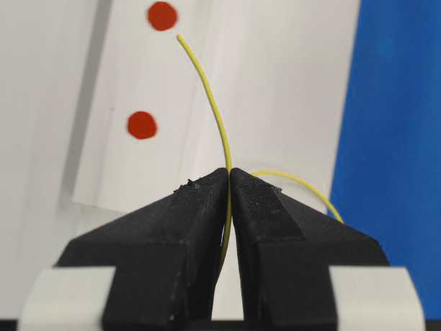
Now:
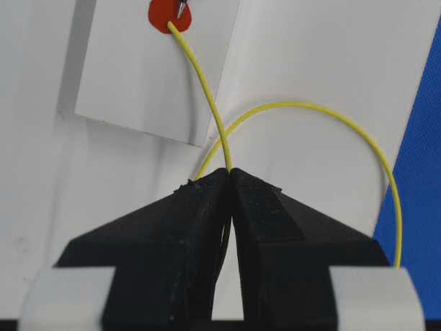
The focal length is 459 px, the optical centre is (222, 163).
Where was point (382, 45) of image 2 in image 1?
[305, 138]
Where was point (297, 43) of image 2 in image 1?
[240, 141]
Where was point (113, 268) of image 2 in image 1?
on the gripper
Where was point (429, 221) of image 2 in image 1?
hidden
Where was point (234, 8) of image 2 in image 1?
[189, 118]
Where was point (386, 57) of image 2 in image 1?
[309, 147]
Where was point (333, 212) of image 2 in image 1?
hidden
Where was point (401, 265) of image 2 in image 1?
hidden
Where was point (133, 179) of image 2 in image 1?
hidden
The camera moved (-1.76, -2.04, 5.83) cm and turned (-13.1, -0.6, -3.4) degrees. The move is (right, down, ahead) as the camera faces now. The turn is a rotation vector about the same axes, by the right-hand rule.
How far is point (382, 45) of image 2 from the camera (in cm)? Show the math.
Match in image 1: (305, 138)
Lens distortion: small
Without the rotation = (305, 138) rotated by (13.1, 0.6, 3.4) degrees = (318, 35)
Parallax in x = 318 - 382 = -64 px
Pixels from centre = 318 - 222 = 96 px
Depth = (focal length * move right - pixels from centre * move ahead) / parallax = (459 * (-1.76) - 96 * 5.83) / (-64) = (-807.84 - 559.68) / (-64) = -1367.52 / (-64) = 21.4 cm
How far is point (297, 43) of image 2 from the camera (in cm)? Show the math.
Match in image 1: (240, 141)
Lens distortion: small
Without the rotation = (240, 141) rotated by (13.1, 0.6, 3.4) degrees = (250, 34)
Parallax in x = 250 - 297 = -47 px
Pixels from centre = 250 - 222 = 28 px
Depth = (focal length * move right - pixels from centre * move ahead) / parallax = (459 * (-1.76) - 28 * 5.83) / (-47) = (-807.84 - 163.24) / (-47) = -971.08 / (-47) = 20.7 cm
